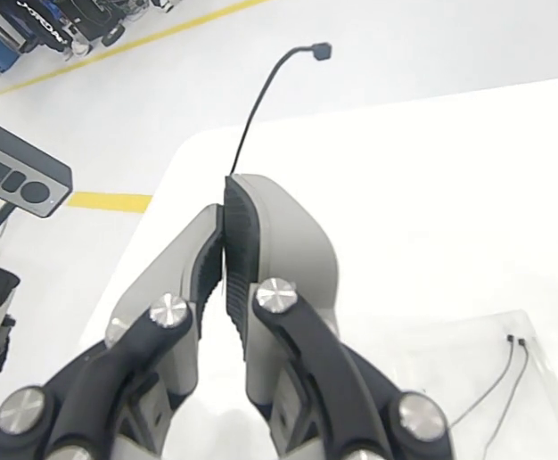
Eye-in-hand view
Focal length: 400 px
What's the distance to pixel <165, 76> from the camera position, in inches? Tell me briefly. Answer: Along the camera's viewing axis, pixel <165, 76> is 95.1in out.
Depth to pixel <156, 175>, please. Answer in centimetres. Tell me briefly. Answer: Looking through the camera, pixel <156, 175> is about 187.9cm away.
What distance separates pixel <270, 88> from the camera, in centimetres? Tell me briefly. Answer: The z-distance from the camera to pixel <270, 88> is 182.7cm.
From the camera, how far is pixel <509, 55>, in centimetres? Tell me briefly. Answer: Measured from the camera, pixel <509, 55> is 133.4cm away.
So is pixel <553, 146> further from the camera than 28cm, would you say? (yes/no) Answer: yes
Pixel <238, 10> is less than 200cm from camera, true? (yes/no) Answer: no
